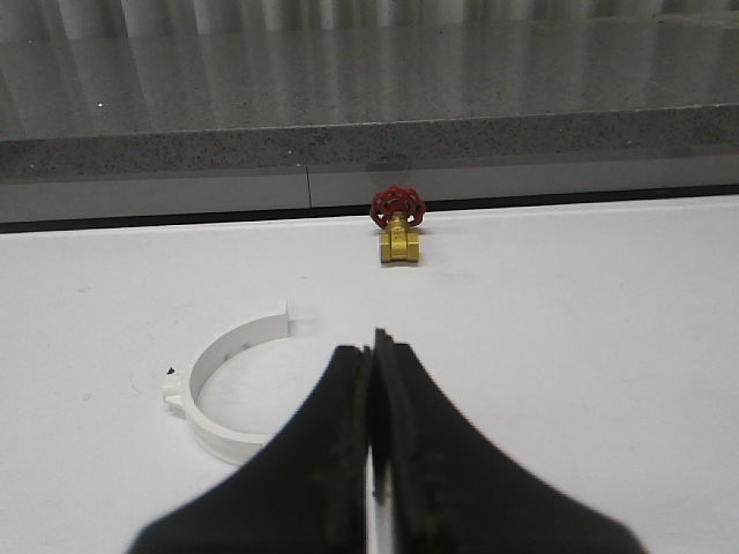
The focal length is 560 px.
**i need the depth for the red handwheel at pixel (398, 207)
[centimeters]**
52.9 cm

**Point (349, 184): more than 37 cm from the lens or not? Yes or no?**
Yes

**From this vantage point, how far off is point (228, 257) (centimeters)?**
52.3 cm

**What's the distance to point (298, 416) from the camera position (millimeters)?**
89 mm

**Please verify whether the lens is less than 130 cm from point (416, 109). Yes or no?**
Yes

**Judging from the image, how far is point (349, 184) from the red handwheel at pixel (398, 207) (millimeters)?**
72 mm

